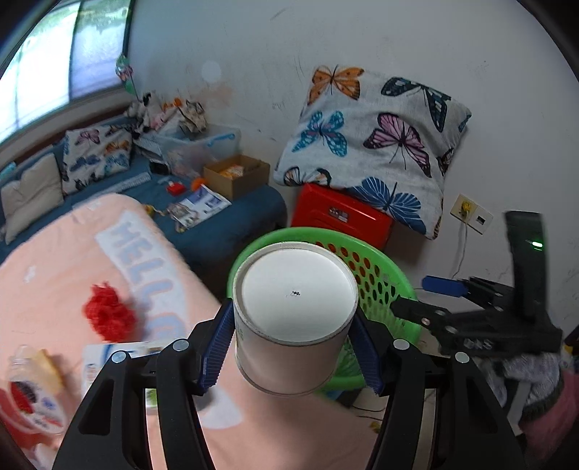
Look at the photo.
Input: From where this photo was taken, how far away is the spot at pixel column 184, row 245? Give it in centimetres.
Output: Approximately 72.7 cm.
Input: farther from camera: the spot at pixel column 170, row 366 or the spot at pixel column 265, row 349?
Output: My answer is the spot at pixel column 265, row 349.
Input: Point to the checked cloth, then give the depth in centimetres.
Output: I can't find the checked cloth in this picture.
